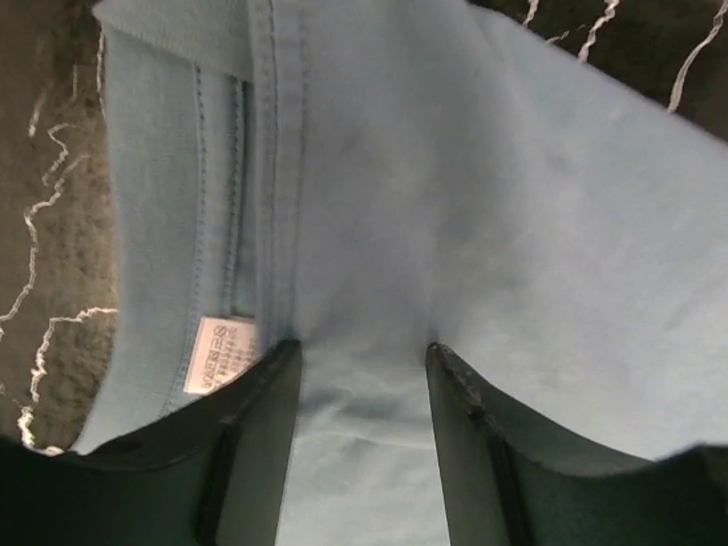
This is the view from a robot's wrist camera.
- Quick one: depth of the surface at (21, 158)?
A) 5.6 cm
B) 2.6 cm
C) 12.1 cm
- C) 12.1 cm
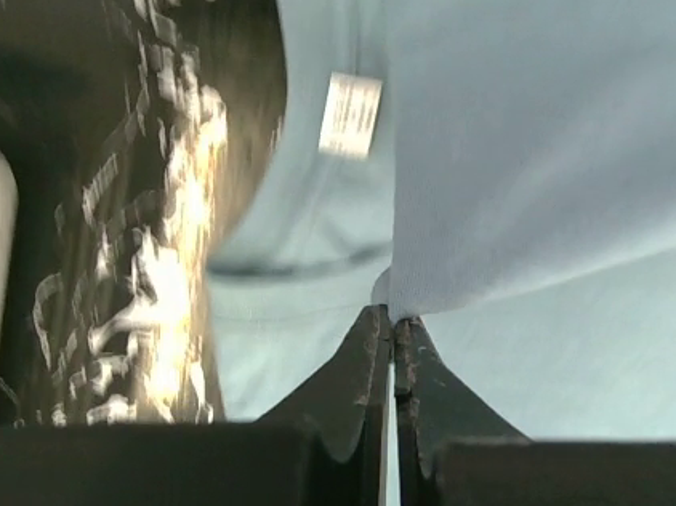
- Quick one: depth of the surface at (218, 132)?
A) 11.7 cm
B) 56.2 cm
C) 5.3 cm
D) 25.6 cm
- D) 25.6 cm
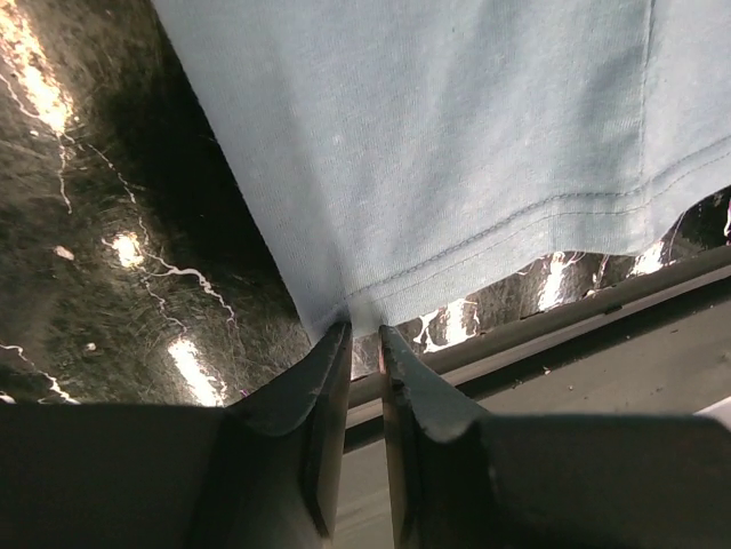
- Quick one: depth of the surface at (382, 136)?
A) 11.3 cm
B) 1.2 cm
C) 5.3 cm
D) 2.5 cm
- A) 11.3 cm
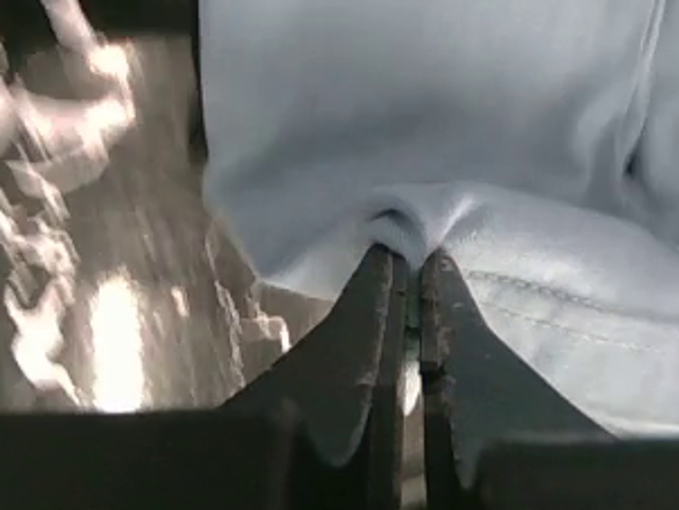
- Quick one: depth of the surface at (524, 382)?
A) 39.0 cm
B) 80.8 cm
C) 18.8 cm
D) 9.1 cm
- D) 9.1 cm
